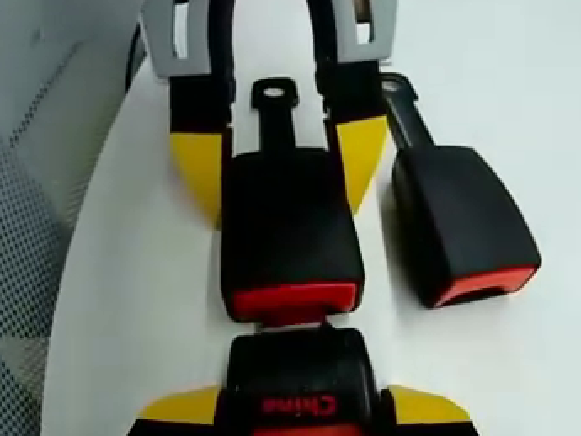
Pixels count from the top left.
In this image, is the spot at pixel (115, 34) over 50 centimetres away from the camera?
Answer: nope
